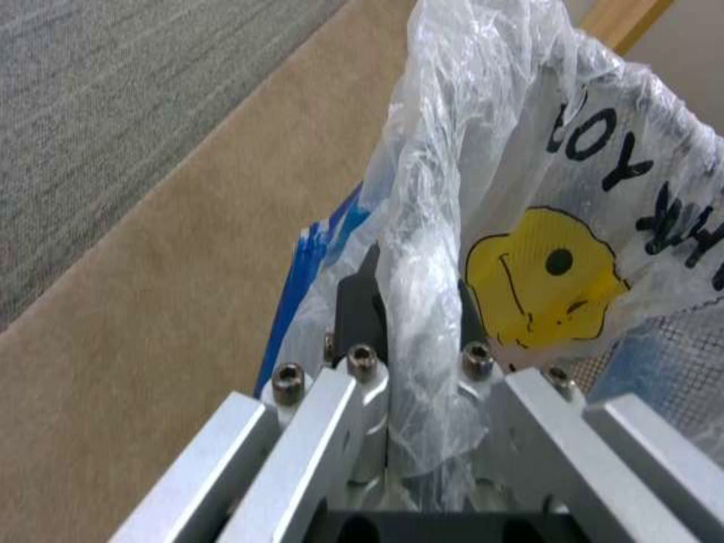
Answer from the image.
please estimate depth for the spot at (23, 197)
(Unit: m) around 0.459 m
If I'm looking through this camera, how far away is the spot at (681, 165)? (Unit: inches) around 6.5 in
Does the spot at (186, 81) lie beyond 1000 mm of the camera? no
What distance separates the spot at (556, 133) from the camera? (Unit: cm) around 16.7 cm
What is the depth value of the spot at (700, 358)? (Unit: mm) around 181 mm
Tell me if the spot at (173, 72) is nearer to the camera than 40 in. yes
